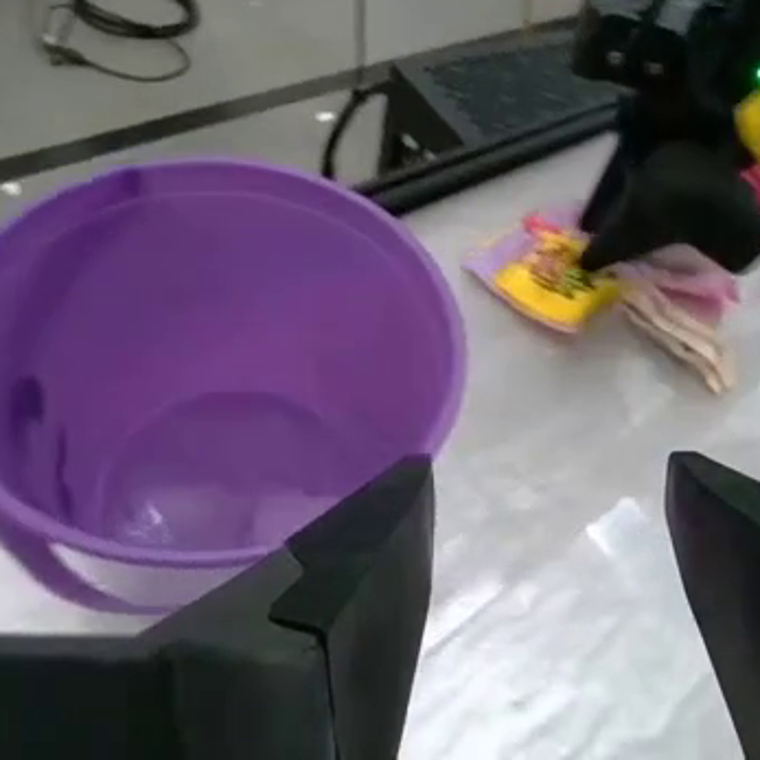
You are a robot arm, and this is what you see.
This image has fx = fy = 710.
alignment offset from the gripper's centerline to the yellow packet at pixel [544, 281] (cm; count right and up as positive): [2.3, -3.2]
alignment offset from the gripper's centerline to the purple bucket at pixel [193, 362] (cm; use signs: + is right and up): [-13.0, -4.0]
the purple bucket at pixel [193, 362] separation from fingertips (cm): 22.6
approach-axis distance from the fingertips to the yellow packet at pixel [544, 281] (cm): 29.4
